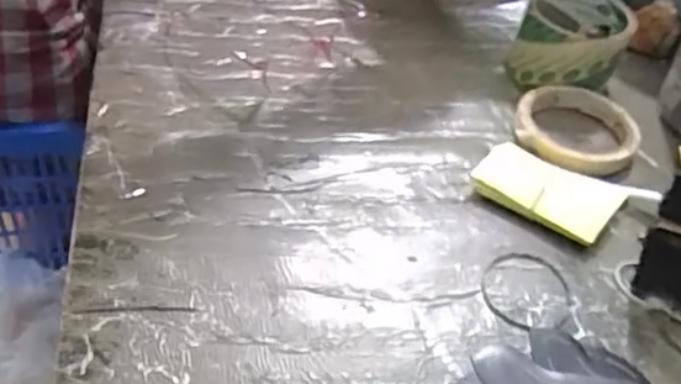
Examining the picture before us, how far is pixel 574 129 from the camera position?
2.096 ft

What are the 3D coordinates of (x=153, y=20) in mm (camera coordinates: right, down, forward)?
(-169, -154, 655)

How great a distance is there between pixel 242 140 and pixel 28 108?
1.151 feet

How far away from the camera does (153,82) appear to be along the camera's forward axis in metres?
0.592

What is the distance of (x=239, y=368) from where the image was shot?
418mm

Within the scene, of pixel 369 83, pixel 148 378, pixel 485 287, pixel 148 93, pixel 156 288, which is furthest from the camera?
pixel 369 83

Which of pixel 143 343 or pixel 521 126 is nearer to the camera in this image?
pixel 143 343

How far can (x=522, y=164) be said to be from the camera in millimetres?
561

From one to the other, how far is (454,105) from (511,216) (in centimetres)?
13.0

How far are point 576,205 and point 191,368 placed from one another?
293mm

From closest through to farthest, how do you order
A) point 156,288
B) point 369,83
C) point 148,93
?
point 156,288, point 148,93, point 369,83

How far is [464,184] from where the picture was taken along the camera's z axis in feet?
1.833

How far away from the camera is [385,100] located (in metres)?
0.622

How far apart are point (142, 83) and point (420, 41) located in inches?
10.18

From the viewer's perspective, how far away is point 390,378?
0.430 metres

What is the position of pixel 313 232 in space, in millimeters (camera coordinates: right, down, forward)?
(-19, 28, 503)

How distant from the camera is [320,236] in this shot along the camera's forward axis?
502 mm

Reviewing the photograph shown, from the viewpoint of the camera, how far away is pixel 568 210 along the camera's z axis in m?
0.534

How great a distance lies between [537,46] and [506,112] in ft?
0.197

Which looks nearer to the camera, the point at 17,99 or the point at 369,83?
the point at 369,83

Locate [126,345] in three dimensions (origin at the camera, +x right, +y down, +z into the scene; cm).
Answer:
(-12.4, 8.9, 41.3)

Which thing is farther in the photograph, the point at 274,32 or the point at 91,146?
the point at 274,32

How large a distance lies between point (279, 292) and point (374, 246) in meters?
0.078
